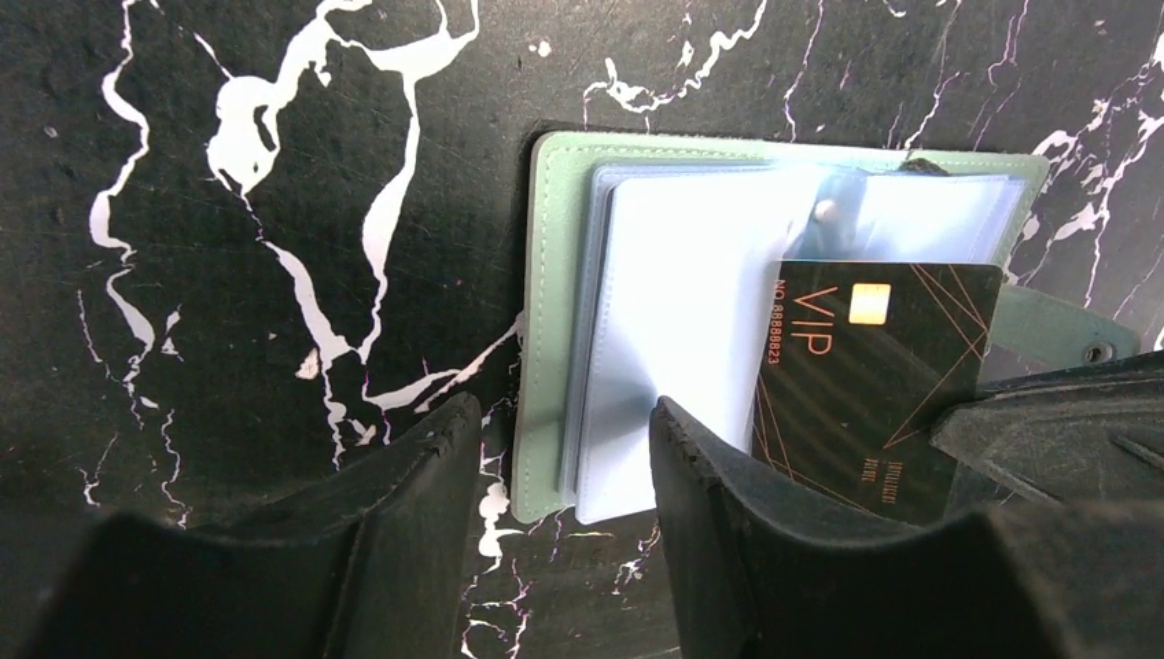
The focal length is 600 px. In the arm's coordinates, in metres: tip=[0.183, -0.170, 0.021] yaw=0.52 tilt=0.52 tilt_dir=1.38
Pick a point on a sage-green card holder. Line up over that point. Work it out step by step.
Sage-green card holder: at (567, 151)
Going straight down, the gripper lands at: (555, 395)
Offset right in the picture ≈ 0.003 m
Offset up in the picture ≈ 0.060 m
Picture right, in the arm's axes = (cos(yaw), sin(yaw)) = (cos(0.52), sin(0.52)) = (0.868, 0.497)
Picture up, in the arm's axes = (-sin(yaw), cos(yaw)) = (-0.497, 0.868)
Move = offset right × picture right + offset up × picture up = 0.003 × (0.868, 0.497) + 0.060 × (-0.497, 0.868) = (-0.027, 0.054) m
New position = tip + move = (0.183, -0.170) + (-0.027, 0.054) = (0.156, -0.116) m
Distance to move = √((-0.027)² + 0.054²) = 0.060 m
Lined up already (within 0.02 m)? 0.060 ≥ 0.02, so no
